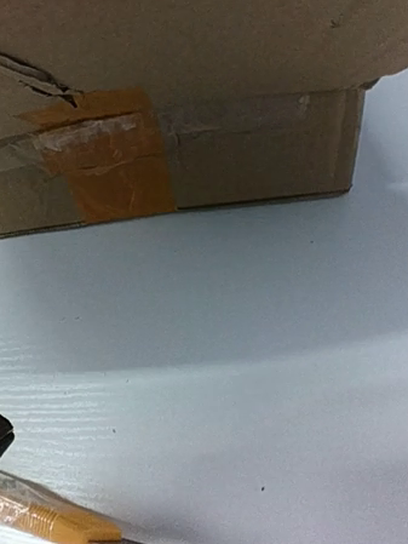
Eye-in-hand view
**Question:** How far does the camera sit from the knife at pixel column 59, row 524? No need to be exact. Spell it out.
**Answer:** five inches

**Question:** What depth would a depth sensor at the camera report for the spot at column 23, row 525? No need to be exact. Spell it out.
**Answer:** five inches

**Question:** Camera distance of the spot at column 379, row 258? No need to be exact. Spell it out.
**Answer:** eight inches

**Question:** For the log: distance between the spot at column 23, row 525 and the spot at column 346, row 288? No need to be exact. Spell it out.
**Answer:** seven inches

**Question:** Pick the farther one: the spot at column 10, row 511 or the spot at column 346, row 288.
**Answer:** the spot at column 346, row 288

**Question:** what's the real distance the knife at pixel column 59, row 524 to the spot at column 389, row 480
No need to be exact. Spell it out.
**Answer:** five inches

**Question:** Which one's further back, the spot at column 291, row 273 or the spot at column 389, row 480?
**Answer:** the spot at column 291, row 273

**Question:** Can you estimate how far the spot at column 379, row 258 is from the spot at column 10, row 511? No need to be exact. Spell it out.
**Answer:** eight inches

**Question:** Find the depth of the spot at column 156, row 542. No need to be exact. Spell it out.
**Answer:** five inches

